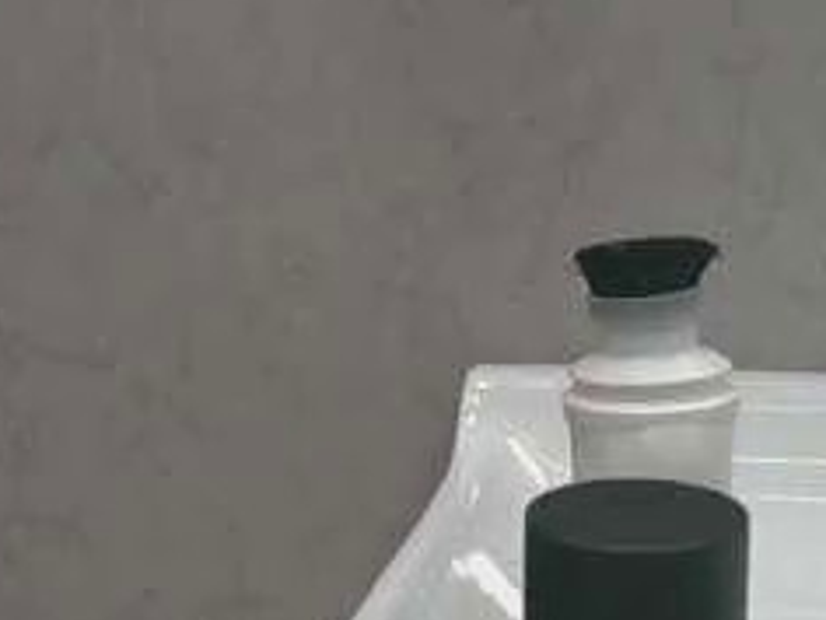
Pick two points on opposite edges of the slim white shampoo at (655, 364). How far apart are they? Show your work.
Actual span ~ 3.5 cm
Opposite edges: (568, 364), (729, 364)
Span in the image = 729 - 568 = 161 px
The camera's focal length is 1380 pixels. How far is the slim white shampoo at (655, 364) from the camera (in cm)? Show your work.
Depth = focal length * actual span / span in the image = 1380 * 3.5 / 161 = 30.0 cm
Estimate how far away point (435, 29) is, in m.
0.537
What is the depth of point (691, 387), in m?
0.296
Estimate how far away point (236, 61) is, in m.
0.548
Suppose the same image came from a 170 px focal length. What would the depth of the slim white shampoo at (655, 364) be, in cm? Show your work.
Depth = focal length * actual span / span in the image = 170 * 3.5 / 161 = 3.7 cm
